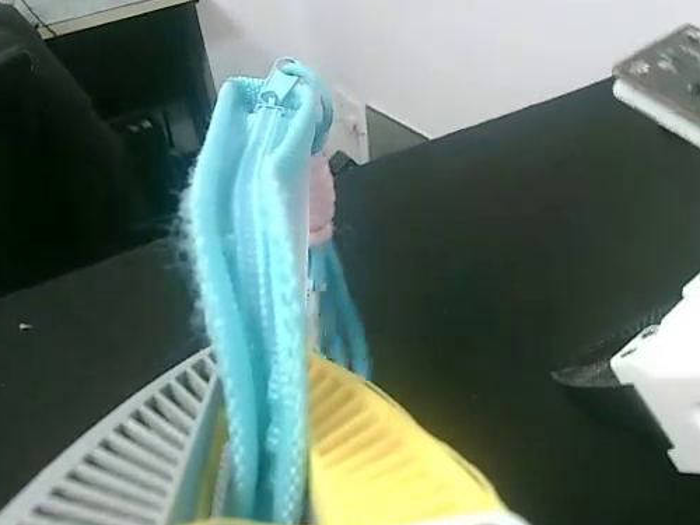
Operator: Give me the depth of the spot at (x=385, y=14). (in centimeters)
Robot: approximately 124.3cm
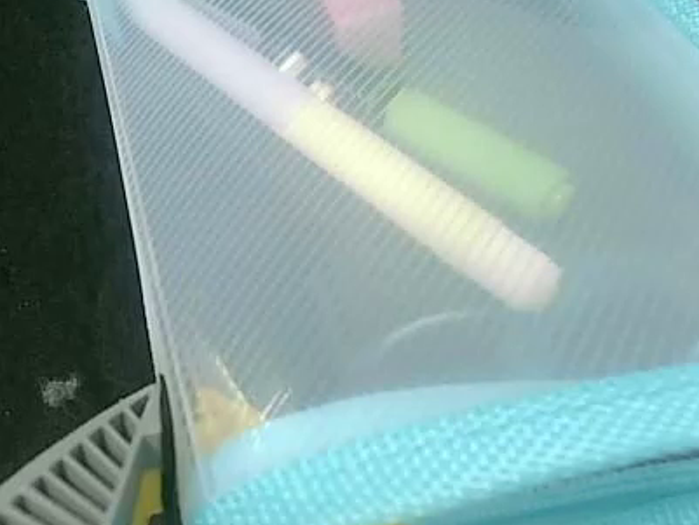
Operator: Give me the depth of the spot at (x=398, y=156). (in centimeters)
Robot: approximately 19.3cm
